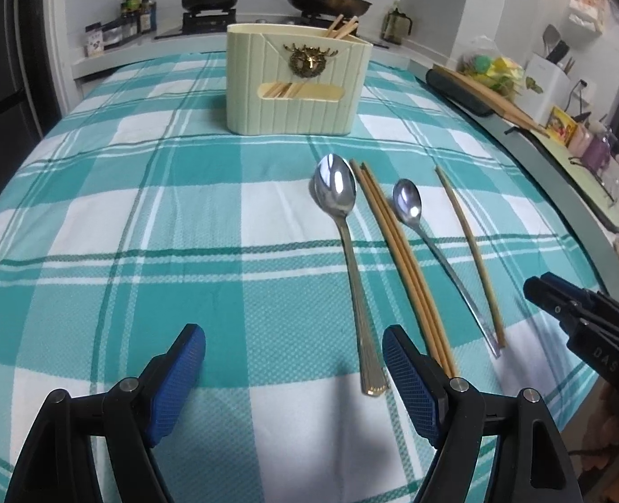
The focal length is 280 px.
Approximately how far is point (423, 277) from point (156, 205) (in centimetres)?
22.3

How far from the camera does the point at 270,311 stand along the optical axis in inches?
6.54

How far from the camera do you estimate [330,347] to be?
0.157m

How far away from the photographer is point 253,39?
0.673 feet

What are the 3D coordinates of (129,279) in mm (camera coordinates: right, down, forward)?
(-123, 19, 161)

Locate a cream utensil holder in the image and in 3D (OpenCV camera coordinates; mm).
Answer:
[294, 85], at (-13, -179, 258)

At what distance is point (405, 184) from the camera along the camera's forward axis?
9.28 inches

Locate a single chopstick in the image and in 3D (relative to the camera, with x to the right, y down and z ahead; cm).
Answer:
[475,250], at (16.0, -0.2, 23.2)

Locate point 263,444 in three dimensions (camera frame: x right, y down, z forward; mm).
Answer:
(-22, 99, 115)

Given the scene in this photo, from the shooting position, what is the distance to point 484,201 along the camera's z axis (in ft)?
0.969

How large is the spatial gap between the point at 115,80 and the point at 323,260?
65.4 cm

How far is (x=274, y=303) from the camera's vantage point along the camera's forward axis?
170mm

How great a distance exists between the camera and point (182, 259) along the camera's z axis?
178 mm

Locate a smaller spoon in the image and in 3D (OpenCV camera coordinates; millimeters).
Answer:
[429, 237], at (109, -13, 234)

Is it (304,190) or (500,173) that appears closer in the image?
(304,190)

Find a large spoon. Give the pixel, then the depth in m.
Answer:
[341, 228], 0.217 m

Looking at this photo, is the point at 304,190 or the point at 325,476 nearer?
the point at 325,476

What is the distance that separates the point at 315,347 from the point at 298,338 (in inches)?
0.44

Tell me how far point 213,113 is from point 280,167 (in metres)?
0.159

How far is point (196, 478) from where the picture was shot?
0.095 meters

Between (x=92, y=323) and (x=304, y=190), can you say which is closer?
(x=92, y=323)
